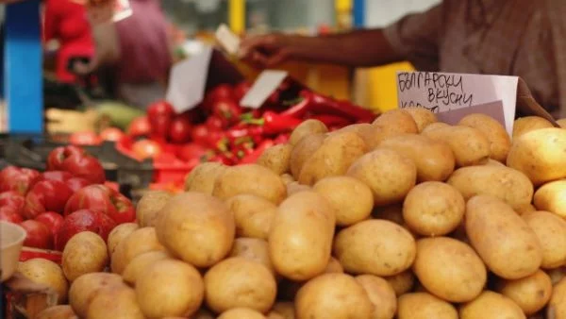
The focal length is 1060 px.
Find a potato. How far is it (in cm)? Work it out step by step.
Pixel: (302, 236)
Endpoints: (292, 279), (311, 192)
Size in the image = √((311 − 292)² + (279 − 192)²) = 89 px
True size ≈ 9.7 cm
Distance = focal length × true size / size in the image = 1060 × 9.7 / 89 = 115.5 cm
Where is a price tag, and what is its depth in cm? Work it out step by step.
Pixel: (458, 92)
Endpoints: (397, 87), (516, 98)
Size in the image = √((516 − 397)² + (98 − 87)²) = 120 px
True size ≈ 17.2 cm
Distance = focal length × true size / size in the image = 1060 × 17.2 / 120 = 151.9 cm
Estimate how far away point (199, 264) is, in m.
1.146
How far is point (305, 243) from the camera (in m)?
1.132
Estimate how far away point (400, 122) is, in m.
1.371
